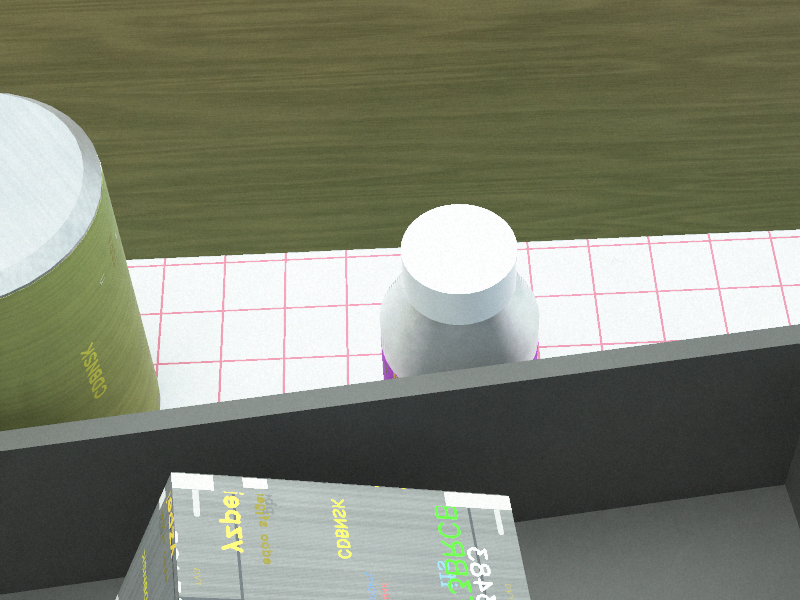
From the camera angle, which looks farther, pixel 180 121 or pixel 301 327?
pixel 180 121

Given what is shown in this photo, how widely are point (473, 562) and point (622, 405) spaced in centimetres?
6.7

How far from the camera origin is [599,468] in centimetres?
45.5

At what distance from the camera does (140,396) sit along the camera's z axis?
1.557ft

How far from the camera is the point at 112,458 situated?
1.369 feet

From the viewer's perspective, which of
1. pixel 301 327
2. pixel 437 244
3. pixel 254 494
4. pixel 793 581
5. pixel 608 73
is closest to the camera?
pixel 254 494

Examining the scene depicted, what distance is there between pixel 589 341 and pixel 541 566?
8.3 centimetres

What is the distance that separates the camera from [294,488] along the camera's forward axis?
388mm

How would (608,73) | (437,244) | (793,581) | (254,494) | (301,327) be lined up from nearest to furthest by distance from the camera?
(254,494) < (437,244) < (793,581) < (301,327) < (608,73)

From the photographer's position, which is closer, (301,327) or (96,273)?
(96,273)

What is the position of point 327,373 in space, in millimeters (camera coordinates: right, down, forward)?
(-23, 23, 511)

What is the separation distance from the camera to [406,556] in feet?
1.270

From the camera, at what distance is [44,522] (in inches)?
17.20

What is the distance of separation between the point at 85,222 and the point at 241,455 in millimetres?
72

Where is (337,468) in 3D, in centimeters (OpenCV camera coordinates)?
(-1.7, 4.5, 43.6)

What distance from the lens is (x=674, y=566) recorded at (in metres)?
0.462

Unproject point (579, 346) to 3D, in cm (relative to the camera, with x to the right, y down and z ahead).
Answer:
(5.7, 1.5, 51.4)

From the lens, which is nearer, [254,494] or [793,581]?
[254,494]

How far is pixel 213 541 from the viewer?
0.371m

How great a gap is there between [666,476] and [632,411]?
3.9 centimetres

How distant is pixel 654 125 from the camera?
1002 mm

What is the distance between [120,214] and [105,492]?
0.640m

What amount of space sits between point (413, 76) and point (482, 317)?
56.0 cm
